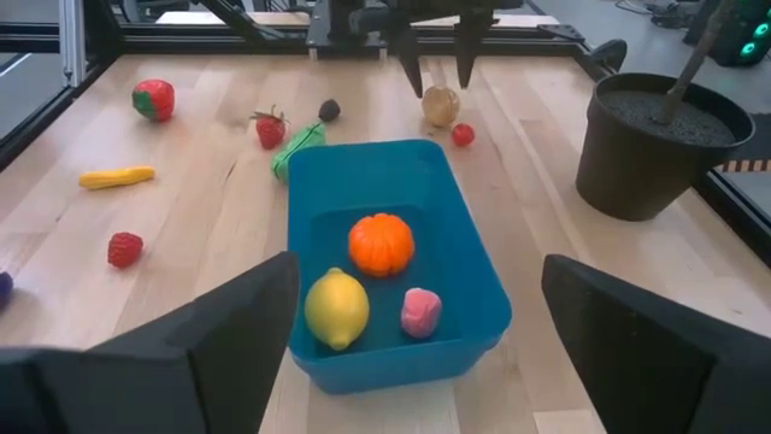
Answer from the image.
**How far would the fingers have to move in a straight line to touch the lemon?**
Roughly 153 mm.

